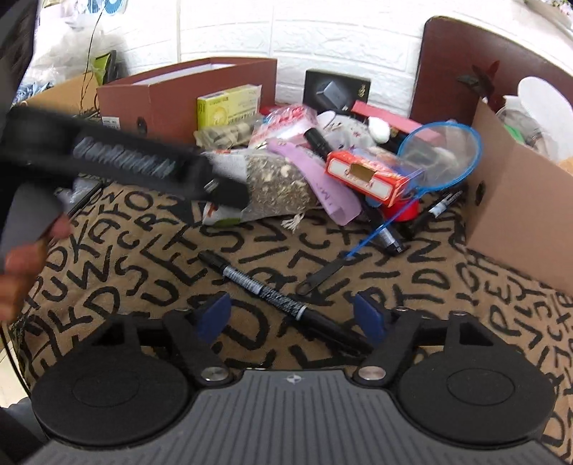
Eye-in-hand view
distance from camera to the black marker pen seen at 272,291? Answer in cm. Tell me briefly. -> 17.7 cm from the camera.
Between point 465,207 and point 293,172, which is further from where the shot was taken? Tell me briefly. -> Point 465,207 is further.
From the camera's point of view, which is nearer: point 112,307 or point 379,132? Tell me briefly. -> That would be point 112,307.
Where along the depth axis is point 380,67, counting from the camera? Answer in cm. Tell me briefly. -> Looks like 42.4 cm.
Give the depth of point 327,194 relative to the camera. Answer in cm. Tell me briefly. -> Somewhere near 20.6 cm.
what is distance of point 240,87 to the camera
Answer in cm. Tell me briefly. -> About 38.0 cm from the camera.
